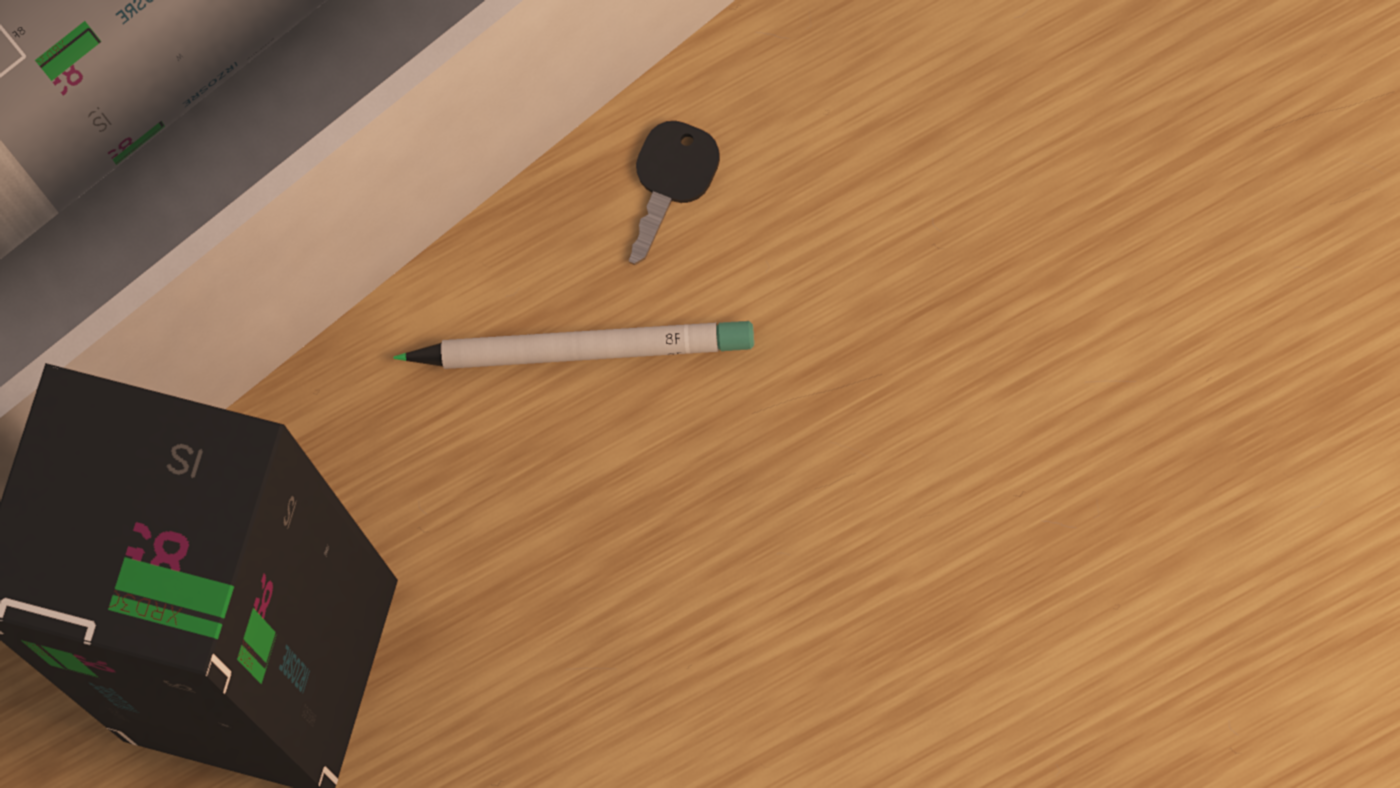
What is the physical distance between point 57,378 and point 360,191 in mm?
155

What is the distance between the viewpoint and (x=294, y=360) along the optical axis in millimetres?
1376

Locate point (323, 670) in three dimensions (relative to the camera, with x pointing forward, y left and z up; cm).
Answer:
(128.6, 10.8, -7.9)

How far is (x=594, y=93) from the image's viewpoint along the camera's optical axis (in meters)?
1.374

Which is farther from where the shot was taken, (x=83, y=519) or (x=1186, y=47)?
(x=1186, y=47)

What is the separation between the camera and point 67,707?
1.355 meters

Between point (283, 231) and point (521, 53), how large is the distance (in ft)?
0.285

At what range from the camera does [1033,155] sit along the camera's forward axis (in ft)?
4.500

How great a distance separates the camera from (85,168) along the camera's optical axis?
1347 mm

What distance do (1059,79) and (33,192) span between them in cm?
31.3

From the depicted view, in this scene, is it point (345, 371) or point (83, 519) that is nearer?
point (83, 519)

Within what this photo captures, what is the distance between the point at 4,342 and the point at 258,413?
0.271ft

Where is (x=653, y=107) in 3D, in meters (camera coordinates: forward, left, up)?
(1.386, 0.014, 0.088)

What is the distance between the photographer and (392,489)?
4.473ft

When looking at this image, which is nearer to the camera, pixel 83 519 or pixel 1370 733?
pixel 83 519

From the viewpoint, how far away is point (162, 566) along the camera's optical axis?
3.812ft

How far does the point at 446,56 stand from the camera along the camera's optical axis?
126.9cm
